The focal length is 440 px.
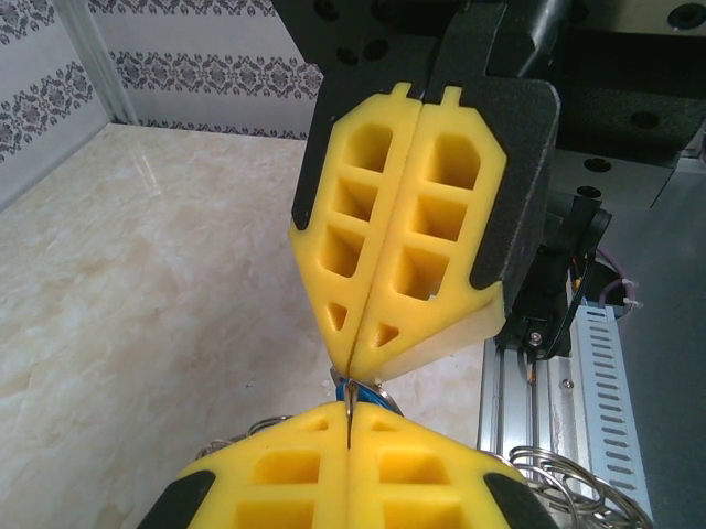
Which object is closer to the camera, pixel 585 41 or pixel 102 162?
pixel 585 41

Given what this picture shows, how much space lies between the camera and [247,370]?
434 mm

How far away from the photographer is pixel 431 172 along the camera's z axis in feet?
0.299

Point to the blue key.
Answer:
(367, 395)

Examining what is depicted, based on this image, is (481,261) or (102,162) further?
(102,162)

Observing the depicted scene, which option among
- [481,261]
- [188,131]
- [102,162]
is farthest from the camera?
[188,131]

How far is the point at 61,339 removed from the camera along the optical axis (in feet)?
1.556

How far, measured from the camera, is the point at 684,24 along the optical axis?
0.274ft

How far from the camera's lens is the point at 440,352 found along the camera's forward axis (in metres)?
0.100

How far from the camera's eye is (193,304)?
497 millimetres

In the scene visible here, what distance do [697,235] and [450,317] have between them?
599 millimetres

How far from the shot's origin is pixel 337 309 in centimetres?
10.1

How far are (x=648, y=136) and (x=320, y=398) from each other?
35.5 cm

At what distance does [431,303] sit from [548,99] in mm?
43

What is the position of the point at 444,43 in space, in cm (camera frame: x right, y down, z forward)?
(2.0, -4.6, 8.8)

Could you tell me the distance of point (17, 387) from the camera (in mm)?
436

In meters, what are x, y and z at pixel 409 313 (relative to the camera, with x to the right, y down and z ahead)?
(0.013, 0.009, 0.090)

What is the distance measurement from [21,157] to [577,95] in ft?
2.801
